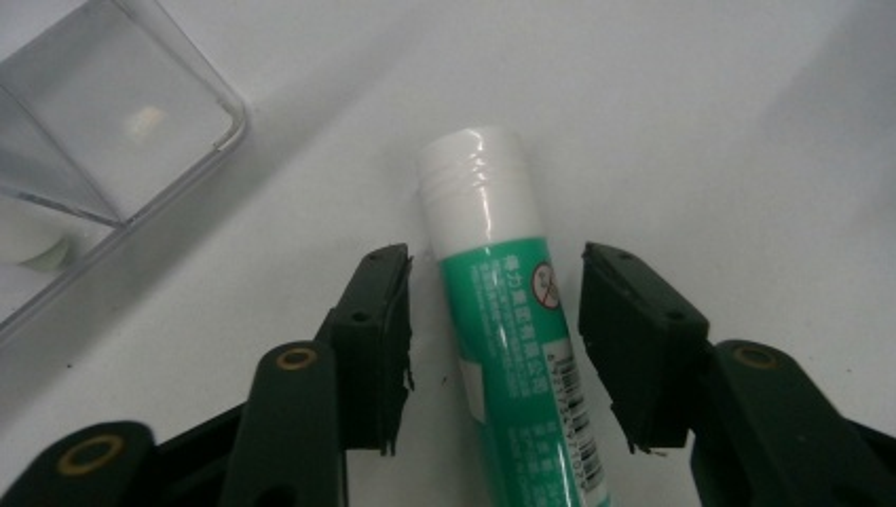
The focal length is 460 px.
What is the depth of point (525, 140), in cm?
12.5
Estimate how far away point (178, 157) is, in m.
0.121
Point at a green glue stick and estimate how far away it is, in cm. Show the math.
Pixel: (487, 233)
Endpoints: (458, 337), (560, 311)
Size in pixels = sqrt((560 - 458)**2 + (337 - 311)**2) = 105 px
True size ~ 2.2 cm
Distance from the camera = focal length * true size / size in pixels = 460 * 2.2 / 105 = 9.6 cm
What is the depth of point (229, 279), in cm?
11.6
